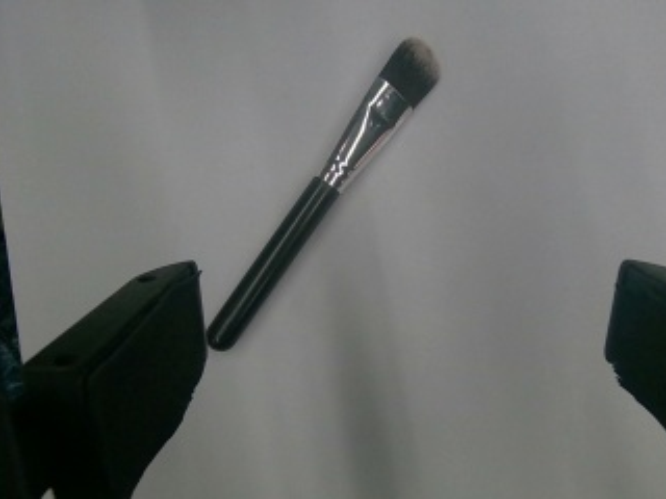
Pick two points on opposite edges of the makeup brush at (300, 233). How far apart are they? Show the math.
Physical size ≈ 14.2 cm
Edge pixels: (220, 350), (427, 48)
Size in the image = √((427 - 220)² + (350 - 48)²) = 366 px
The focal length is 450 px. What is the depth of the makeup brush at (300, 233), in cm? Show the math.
Depth = focal length · physical size / size in the image = 450 · 14.2 / 366 = 17.5 cm
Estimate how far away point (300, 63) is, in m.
0.18
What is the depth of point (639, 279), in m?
0.08
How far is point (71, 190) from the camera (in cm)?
17.6
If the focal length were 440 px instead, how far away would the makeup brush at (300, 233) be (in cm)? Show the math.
Depth = focal length · physical size / size in the image = 440 · 14.2 / 366 = 17.1 cm
